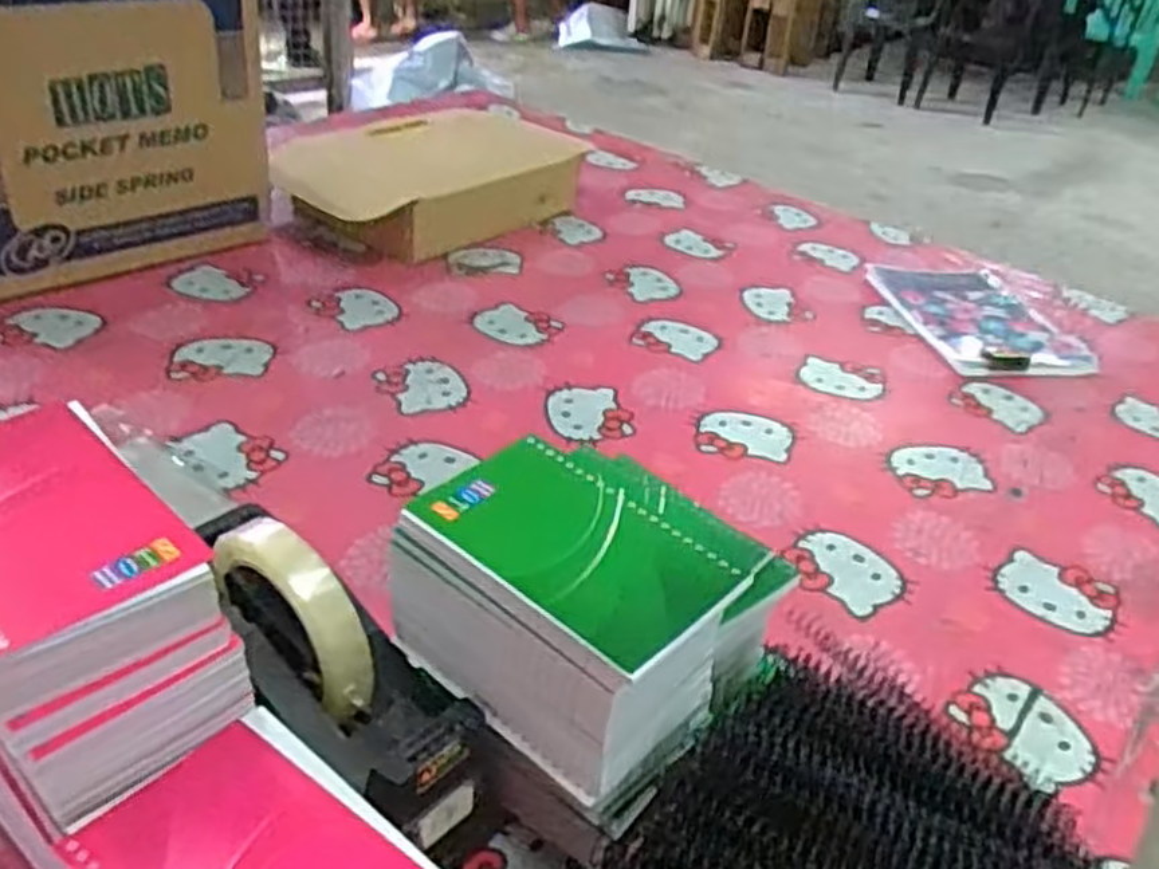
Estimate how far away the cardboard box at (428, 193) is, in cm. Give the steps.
Edge pixels: (291, 204), (591, 148)
Real span ≈ 35.5 cm
Span in pixels = √((591 - 291)² + (204 - 148)²) = 305 px
Focal length ≈ 980 px
Depth = focal length × real span / span in pixels = 980 × 35.5 / 305 = 114.1 cm
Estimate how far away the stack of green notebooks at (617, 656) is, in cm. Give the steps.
Edge pixels: (421, 492), (704, 726)
Real span ≈ 16.8 cm
Span in pixels = √((704 - 421)² + (726 - 492)²) = 367 px
Depth = focal length × real span / span in pixels = 980 × 16.8 / 367 = 44.9 cm
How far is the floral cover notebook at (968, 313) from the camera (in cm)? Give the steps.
Edge pixels: (866, 268), (1098, 372)
Real span ≈ 26.9 cm
Span in pixels = √((1098 - 866)² + (372 - 268)²) = 254 px
Depth = focal length × real span / span in pixels = 980 × 26.9 / 254 = 103.8 cm
